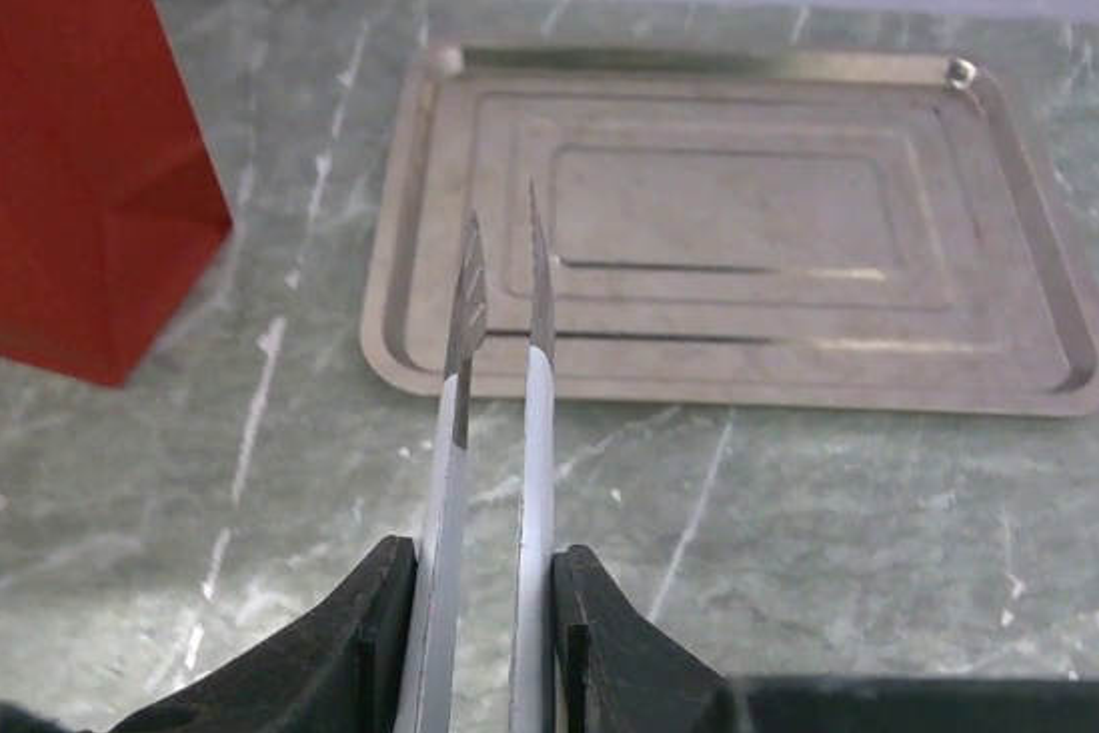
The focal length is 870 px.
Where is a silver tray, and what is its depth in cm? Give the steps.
Pixel: (811, 231)
Endpoints: (381, 213), (1073, 238)
Span in the image = sqrt((1073 - 381)**2 + (238 - 213)**2) = 692 px
Physical span ~ 34.8 cm
Depth = focal length * physical span / span in the image = 870 * 34.8 / 692 = 43.8 cm
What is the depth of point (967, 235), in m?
0.44
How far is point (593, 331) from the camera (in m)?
0.41
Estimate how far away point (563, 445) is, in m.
0.38
